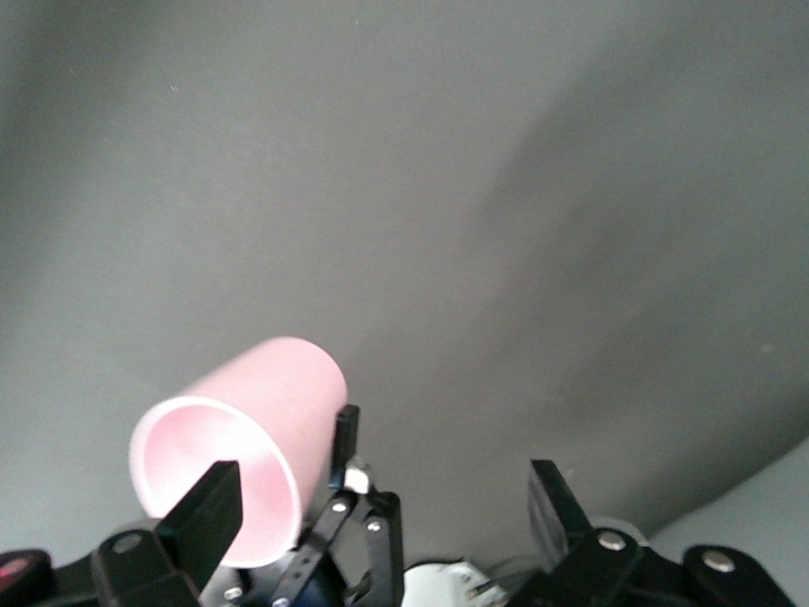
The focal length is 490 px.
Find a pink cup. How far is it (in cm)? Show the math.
Position in the image: (262, 411)
Edges: (149, 410), (320, 473)
Apparent size = sqrt((320 - 149)^2 + (473 - 410)^2) = 182 px
True size ≈ 7.9 cm
Depth = focal length * true size / apparent size = 490 * 7.9 / 182 = 21.3 cm
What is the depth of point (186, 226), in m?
0.592
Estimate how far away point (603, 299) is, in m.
0.617
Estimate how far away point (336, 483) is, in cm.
26.3
